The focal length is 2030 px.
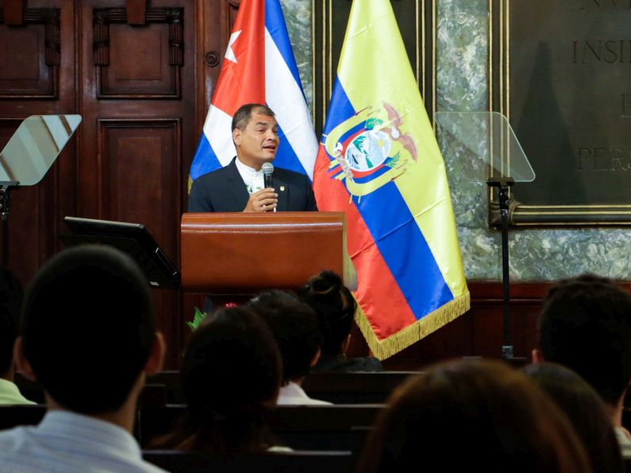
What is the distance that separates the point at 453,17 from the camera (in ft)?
42.4

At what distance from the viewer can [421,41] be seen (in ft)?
42.4

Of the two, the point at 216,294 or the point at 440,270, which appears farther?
the point at 440,270

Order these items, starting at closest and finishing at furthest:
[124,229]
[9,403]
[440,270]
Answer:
[9,403]
[124,229]
[440,270]

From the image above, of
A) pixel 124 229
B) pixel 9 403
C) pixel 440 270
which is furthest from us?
pixel 440 270

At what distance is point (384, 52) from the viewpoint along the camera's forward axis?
39.3 feet

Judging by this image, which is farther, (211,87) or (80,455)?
(211,87)

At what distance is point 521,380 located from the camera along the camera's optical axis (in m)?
1.73

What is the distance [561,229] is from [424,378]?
443 inches

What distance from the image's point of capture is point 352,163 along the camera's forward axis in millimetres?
11900

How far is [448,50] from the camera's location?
12910 mm

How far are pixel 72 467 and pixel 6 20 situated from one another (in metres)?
11.1

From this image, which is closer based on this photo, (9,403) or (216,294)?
(9,403)

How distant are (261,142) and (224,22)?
9.88ft

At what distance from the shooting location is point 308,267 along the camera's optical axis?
302 inches

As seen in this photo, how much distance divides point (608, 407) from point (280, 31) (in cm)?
831

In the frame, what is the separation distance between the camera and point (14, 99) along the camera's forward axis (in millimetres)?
13444

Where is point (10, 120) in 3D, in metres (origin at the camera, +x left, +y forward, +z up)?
(2.02, 13.46, 0.77)

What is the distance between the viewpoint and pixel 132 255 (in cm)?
775

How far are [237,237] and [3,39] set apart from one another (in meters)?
6.11

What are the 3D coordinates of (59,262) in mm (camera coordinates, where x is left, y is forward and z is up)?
(335, 2655, -34)

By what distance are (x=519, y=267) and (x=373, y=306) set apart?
1368 millimetres

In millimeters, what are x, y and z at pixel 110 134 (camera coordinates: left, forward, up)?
(1362, 13494, 680)
